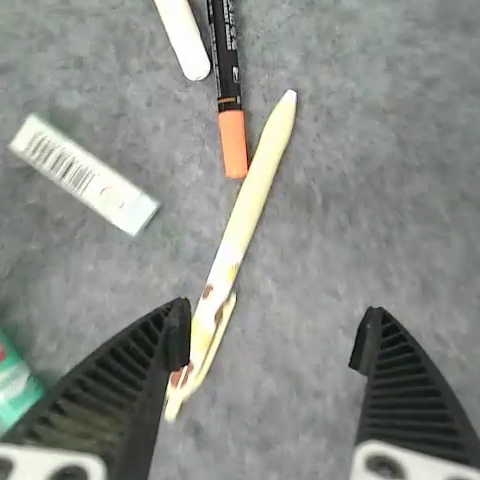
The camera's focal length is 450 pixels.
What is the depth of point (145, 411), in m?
0.093
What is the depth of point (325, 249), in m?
0.198
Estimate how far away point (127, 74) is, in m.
0.190
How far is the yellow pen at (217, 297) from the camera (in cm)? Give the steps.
Actual size ≈ 15.0 cm
Opposite edges: (173, 419), (294, 92)
Size in pixels = √((294 − 173)² + (419 − 92)²) = 349 px
Distance from the camera = focal length × actual size ÷ size in pixels = 450 × 15.0 ÷ 349 = 19.3 cm
